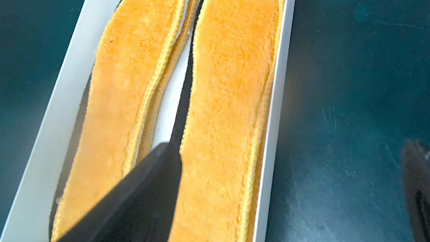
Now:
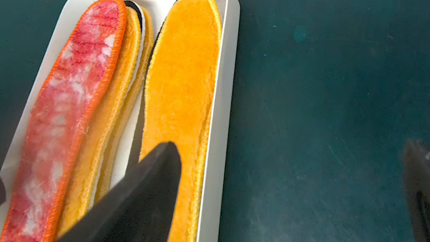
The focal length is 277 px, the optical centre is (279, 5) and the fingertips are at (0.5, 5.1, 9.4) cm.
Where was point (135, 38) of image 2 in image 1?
out of view
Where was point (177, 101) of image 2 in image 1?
[230, 65]
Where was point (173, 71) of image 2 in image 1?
[225, 30]
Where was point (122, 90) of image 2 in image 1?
[168, 42]
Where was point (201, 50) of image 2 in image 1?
[258, 11]
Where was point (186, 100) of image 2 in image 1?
[240, 65]
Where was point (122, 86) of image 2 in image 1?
[168, 38]
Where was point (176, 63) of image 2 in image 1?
[228, 21]
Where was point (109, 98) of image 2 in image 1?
[155, 50]
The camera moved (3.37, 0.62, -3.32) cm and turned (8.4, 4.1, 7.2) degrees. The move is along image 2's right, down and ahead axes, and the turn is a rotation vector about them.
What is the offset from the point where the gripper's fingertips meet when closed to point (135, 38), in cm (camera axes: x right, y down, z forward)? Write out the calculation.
Match in image 1: out of view, so can't triangulate
Estimated depth: about 26.3 cm
Right of the camera: about -13.7 cm
Down from the camera: about 2.9 cm
From the fingertips = (right, down, depth) - fingertips = (-13.7, 2.9, 26.3) - (0.5, 5.1, 9.4) = (-14.2, -2.2, 16.9) cm
Between the fingers? no
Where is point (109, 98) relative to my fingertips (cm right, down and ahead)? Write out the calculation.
Match in image 1: (155, 50)
Lens distortion: small, but non-square pixels can throw off triangulation
Estimated depth: about 24.2 cm
Right of the camera: about -14.9 cm
Down from the camera: about 7.6 cm
From the fingertips = (right, down, depth) - fingertips = (-14.9, 7.6, 24.2) - (0.5, 5.1, 9.4) = (-15.4, 2.5, 14.8) cm
Between the fingers? no
